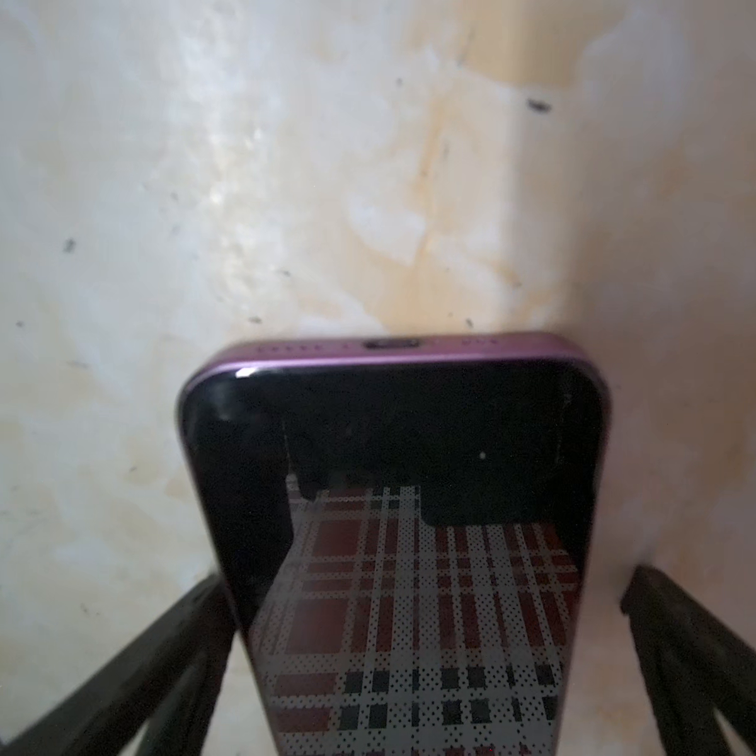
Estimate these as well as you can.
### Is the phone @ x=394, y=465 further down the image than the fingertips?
No

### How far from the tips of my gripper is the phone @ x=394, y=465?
About 41 mm

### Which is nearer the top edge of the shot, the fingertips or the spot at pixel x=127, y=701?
The fingertips

